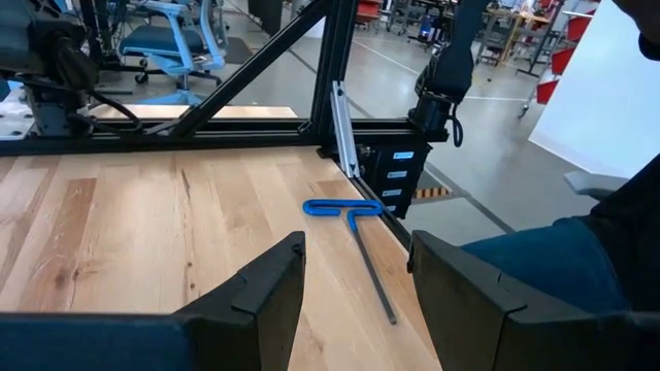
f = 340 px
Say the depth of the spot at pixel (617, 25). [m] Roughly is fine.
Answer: 2.5
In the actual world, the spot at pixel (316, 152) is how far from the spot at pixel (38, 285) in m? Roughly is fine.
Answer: 0.4
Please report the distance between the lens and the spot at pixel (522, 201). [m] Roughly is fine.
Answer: 2.2
